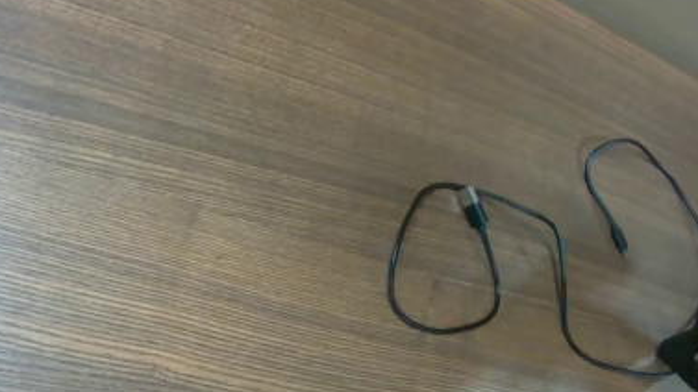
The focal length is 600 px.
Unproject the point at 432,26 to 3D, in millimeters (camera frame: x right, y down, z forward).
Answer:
(64, -130, 470)

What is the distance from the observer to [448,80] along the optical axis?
1.522 feet

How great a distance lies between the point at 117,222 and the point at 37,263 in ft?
0.148

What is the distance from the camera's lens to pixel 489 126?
0.470 metres

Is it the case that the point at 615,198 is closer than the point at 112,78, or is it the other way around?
the point at 112,78

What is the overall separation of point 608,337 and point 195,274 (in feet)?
1.067

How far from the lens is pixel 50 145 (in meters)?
0.328

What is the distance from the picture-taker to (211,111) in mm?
373

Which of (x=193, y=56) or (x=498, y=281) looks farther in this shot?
(x=498, y=281)

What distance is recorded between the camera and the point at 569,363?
0.443m

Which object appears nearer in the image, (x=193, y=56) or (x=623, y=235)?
(x=193, y=56)

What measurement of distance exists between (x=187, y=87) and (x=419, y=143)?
0.165 metres

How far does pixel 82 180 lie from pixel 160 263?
0.203 feet

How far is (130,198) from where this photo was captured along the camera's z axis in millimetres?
338

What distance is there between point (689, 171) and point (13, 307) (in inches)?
22.17

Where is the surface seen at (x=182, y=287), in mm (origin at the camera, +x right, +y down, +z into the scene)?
(-94, 52, 337)

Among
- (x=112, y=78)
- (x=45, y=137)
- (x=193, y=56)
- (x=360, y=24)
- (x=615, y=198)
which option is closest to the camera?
(x=45, y=137)

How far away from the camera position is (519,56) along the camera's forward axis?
0.504m

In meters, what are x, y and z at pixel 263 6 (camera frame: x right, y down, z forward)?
(-0.057, -0.126, 0.409)

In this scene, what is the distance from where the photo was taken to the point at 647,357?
480mm

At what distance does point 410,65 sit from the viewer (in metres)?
0.451

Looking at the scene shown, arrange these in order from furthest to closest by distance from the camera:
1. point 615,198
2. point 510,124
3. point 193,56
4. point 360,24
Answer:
1. point 615,198
2. point 510,124
3. point 360,24
4. point 193,56

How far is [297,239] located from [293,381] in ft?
0.284
